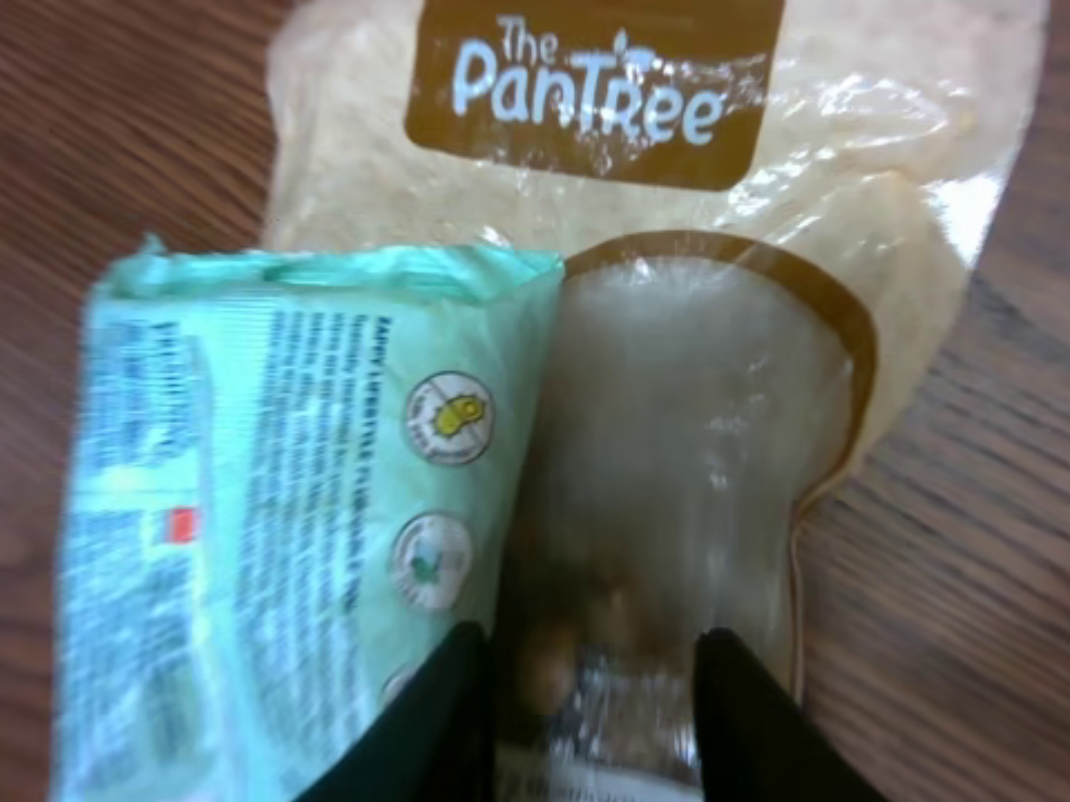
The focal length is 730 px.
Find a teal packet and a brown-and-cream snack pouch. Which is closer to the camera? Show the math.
Teal packet: pixel (311, 387), depth ~ 10.1 cm
Brown-and-cream snack pouch: pixel (747, 148), depth ~ 13.3 cm
Depths: 10.1 < 13.3
Answer: teal packet
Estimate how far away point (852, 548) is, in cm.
14.1
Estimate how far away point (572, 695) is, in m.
0.118
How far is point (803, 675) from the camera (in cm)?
13.9
